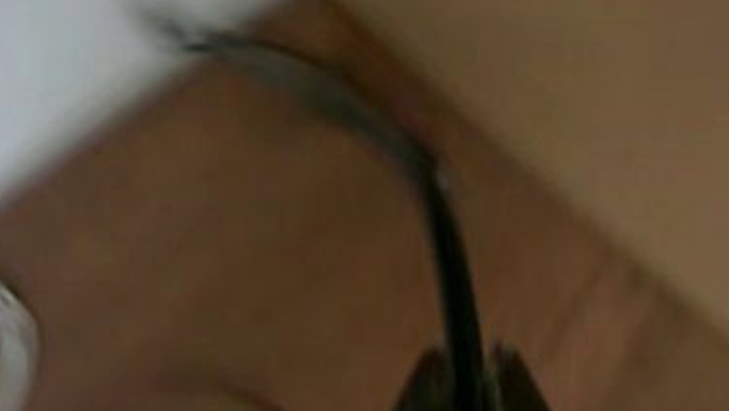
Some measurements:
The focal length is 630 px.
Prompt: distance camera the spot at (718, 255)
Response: 28.8 centimeters

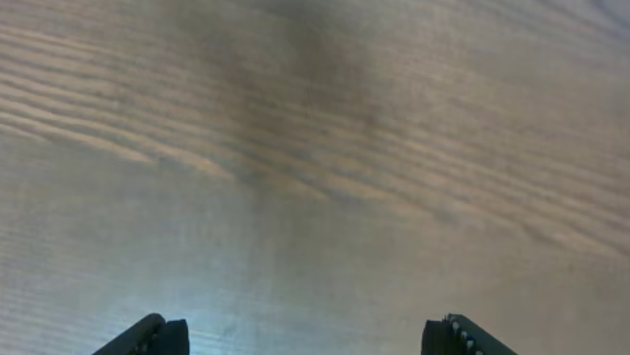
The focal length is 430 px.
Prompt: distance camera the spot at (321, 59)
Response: 35.4 centimeters

